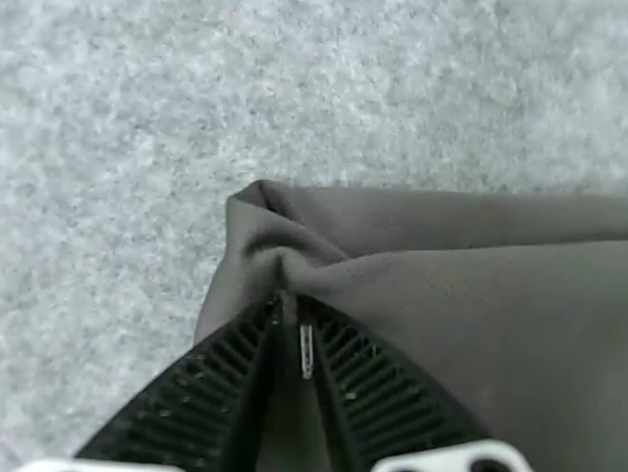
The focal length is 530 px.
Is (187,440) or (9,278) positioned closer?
(187,440)

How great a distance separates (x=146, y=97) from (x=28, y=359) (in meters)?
0.064

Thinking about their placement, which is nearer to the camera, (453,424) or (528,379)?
(453,424)

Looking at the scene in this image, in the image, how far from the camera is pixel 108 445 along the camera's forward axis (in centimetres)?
8.2

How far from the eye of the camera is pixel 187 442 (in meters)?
0.084

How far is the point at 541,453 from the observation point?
0.129 metres

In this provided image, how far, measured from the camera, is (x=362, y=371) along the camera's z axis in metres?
0.100

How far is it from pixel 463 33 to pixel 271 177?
0.207 ft

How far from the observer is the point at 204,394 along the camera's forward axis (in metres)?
0.094

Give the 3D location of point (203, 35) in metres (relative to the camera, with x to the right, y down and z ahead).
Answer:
(-0.027, -0.049, 0.128)

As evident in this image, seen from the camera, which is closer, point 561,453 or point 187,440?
point 187,440

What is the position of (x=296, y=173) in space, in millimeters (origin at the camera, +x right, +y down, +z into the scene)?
(-4, -15, 127)

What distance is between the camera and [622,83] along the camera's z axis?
139 millimetres

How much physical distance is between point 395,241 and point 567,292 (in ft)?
0.143

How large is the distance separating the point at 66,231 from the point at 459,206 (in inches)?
3.57

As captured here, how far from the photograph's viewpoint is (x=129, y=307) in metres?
0.120

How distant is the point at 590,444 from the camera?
13.0 cm

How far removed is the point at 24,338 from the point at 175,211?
4.2cm

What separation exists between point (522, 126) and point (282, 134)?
0.062m

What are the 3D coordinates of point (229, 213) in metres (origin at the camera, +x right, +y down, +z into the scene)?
(-0.020, -0.005, 0.122)

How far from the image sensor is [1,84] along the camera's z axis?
12.1cm
